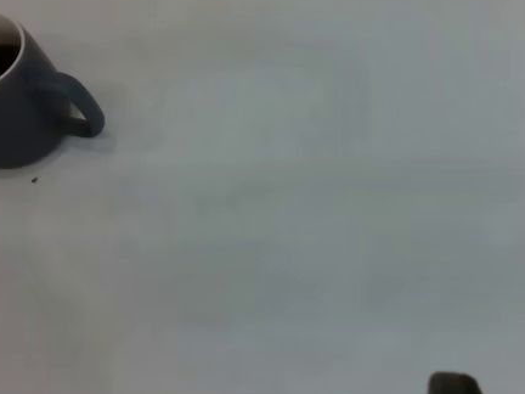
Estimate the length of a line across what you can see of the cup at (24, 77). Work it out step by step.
Actual size ≈ 10.4 cm
Endpoints: (24, 29), (24, 164)
Size in the image = 164 - 29 = 135 px
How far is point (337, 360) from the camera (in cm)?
48.7
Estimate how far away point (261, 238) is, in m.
0.53
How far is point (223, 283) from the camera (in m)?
0.52
